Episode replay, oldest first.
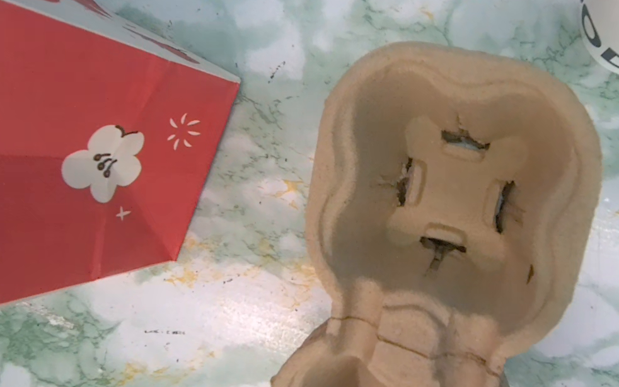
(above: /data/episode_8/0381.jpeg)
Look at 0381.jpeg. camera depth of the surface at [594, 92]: 19.3 cm
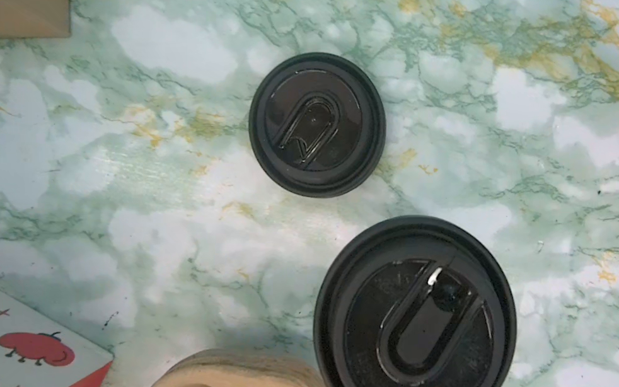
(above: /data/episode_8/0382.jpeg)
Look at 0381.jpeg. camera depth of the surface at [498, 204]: 18.1 cm
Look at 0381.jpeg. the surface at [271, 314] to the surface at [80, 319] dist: 12.7 cm
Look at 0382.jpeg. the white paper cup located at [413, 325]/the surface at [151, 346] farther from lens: The surface at [151, 346]
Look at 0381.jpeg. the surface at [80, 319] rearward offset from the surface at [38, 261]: 11.5 cm
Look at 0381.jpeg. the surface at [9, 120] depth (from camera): 14.6 cm
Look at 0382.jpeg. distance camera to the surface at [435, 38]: 29.0 cm
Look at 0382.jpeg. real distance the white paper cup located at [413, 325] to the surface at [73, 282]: 24.4 cm
